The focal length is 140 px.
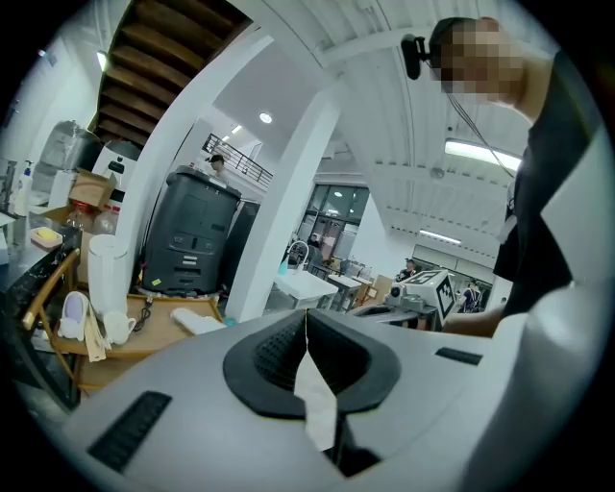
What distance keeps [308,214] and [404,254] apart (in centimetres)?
446.4

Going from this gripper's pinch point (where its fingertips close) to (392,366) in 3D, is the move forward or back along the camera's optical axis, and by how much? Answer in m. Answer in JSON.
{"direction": "back", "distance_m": 0.068}

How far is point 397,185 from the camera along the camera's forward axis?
2670 millimetres

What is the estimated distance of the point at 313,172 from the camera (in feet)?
3.66

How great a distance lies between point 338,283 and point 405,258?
4.12m

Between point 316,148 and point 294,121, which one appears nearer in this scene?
point 316,148

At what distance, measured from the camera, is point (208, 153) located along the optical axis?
443.1cm

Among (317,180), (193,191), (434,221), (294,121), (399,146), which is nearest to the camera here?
(193,191)

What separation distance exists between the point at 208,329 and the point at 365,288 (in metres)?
3.58

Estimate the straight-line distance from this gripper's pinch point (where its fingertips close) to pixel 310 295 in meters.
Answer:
1.04

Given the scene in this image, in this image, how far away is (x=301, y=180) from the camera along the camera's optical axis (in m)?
1.05

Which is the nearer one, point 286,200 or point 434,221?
point 286,200

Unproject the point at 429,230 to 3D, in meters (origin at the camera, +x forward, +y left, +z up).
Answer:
(3.820, -3.941, 0.377)

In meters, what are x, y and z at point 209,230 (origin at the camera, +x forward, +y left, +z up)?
(0.963, 0.718, 0.088)

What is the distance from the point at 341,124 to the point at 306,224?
5.32 metres

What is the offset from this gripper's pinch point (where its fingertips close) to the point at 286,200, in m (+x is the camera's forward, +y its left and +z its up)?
(0.892, 0.142, 0.349)

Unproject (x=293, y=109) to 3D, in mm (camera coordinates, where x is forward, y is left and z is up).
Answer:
(3092, 326, 3583)

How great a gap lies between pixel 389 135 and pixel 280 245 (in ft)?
6.90

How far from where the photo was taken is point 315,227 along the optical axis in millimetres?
6650

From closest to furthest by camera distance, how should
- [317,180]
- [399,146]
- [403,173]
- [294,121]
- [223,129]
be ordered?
[399,146] → [403,173] → [294,121] → [223,129] → [317,180]

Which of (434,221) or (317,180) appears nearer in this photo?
(434,221)

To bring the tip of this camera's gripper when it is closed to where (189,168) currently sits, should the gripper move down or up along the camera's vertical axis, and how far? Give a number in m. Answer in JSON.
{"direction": "up", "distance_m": 0.520}

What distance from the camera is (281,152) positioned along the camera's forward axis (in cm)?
538.0

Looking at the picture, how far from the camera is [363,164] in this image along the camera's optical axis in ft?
7.61

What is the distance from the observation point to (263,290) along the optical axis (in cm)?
106.4

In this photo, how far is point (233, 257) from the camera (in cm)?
134.5

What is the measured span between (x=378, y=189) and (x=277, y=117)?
3.63 meters
